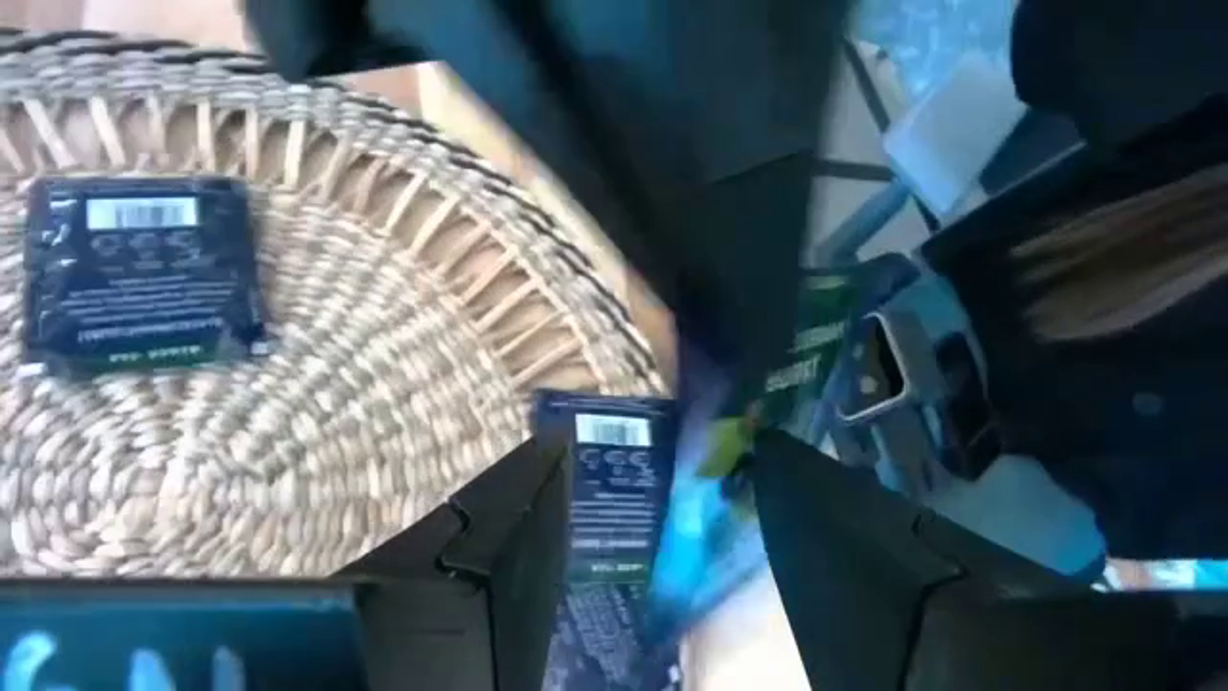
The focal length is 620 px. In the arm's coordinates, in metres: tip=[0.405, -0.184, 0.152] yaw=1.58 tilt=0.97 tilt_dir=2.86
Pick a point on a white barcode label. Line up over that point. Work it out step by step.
White barcode label: pixel (613, 430)
Where the gripper would land: (499, 601)
Error right in the image ≈ 0.039 m
Error up in the image ≈ 0.068 m
Image right, in the arm's axes = (cos(yaw), sin(yaw)) = (cos(1.58), sin(1.58)) = (-0.009, 1.000)
Image up, in the arm's axes = (-sin(yaw), cos(yaw)) = (-1.000, -0.009)
Move = error right × image right + error up × image up = 0.039 × (-0.009, 1.000) + 0.068 × (-1.000, -0.009) = (-0.068, 0.038) m
New position = tip + move = (0.405, -0.184) + (-0.068, 0.038) = (0.337, -0.146) m
Length of the move = √((-0.068)² + 0.038²) = 0.078 m
Lined up before the move (within 0.02 m)? 0.078 ≥ 0.02, so no
